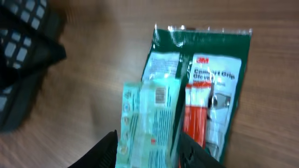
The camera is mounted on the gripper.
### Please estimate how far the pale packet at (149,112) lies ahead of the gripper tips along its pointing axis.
9.0 cm

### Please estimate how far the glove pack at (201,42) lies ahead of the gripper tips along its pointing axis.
15.6 cm

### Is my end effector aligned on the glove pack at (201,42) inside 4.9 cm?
no

